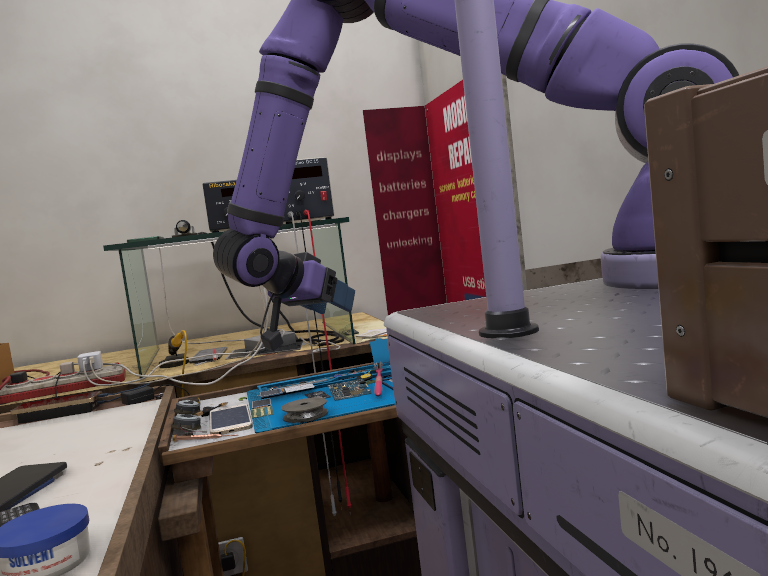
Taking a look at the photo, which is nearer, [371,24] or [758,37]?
[758,37]

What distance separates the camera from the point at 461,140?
5.963 feet

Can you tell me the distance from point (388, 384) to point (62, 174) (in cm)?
125.7

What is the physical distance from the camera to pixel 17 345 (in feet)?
5.85

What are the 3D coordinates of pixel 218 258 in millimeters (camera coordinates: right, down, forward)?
(-237, -42, 865)

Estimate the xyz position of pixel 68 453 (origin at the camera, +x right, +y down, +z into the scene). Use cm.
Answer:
(-51.0, 26.8, 97.5)

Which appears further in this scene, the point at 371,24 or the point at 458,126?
the point at 371,24

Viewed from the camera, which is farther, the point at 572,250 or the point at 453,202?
the point at 453,202

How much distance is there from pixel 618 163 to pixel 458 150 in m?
0.47

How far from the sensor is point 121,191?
1.83 meters

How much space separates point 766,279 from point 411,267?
72.92 inches

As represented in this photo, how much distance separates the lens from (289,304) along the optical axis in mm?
986

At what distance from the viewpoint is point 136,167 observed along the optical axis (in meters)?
1.84

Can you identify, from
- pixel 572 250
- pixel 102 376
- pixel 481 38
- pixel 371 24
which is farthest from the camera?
pixel 371 24

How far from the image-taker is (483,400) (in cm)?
46.5

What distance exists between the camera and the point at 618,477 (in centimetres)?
30.8

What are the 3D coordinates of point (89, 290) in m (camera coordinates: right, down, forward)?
(-0.893, 0.008, 1.827)

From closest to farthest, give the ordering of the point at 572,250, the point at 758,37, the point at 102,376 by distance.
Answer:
1. the point at 102,376
2. the point at 572,250
3. the point at 758,37

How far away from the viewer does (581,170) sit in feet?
5.25

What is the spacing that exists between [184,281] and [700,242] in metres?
1.80

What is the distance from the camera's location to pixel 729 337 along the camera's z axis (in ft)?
0.87

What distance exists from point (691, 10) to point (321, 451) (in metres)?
1.72

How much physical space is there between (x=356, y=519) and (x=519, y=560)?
3.986 ft
